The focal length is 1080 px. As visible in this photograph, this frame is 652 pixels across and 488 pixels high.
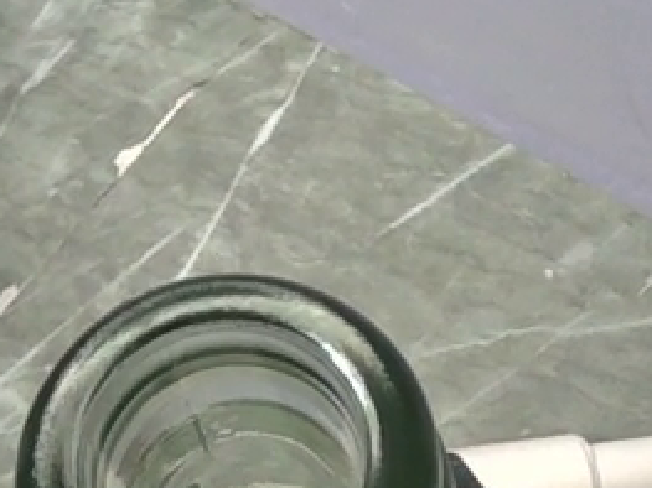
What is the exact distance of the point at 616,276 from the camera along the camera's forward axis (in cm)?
40.8

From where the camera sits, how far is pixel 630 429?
0.38 metres

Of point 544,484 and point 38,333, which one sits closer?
point 544,484

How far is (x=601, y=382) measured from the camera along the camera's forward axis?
1.272 ft

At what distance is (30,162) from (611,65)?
0.23 metres

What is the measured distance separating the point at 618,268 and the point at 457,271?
6.1cm

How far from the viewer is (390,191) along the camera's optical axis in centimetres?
42.8

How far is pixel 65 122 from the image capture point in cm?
44.9

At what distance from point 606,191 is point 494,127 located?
0.05 m

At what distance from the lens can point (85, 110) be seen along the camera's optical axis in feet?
1.48

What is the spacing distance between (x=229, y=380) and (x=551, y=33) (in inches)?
12.43

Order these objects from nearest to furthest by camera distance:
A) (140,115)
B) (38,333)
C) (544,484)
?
(544,484) → (38,333) → (140,115)

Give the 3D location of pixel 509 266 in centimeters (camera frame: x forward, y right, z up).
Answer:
(41.1, 7.0, -0.9)

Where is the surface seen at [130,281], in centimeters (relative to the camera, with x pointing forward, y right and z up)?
(41.3, -7.5, -1.5)

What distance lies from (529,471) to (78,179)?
21.4cm

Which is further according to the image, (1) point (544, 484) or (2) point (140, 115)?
(2) point (140, 115)

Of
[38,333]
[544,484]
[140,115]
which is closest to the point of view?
[544,484]

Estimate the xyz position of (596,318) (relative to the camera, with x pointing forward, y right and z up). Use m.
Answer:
(0.400, 0.101, -0.028)

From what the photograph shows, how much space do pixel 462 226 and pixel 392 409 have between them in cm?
33.7

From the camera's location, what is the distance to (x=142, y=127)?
44.7 centimetres

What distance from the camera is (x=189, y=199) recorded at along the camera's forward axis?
429 mm

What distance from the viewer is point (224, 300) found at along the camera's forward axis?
0.09 meters
